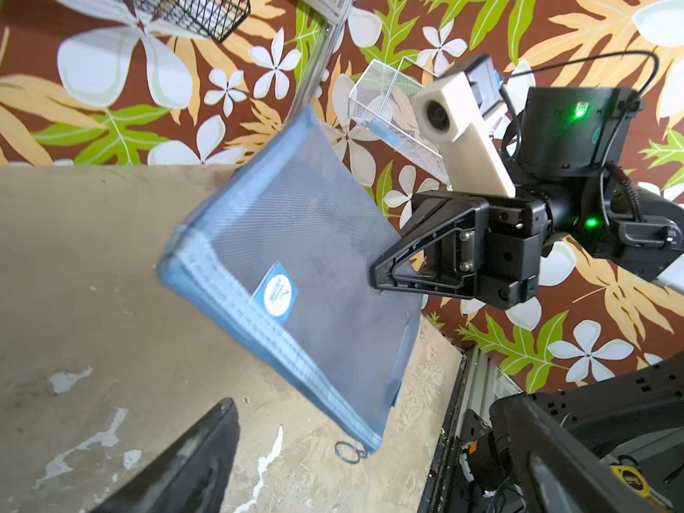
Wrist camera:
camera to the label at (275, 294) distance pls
0.119 m
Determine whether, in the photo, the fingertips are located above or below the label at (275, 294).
below
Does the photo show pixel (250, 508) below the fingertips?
yes
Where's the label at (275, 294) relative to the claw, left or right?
left
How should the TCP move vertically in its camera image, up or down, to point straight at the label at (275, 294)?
up
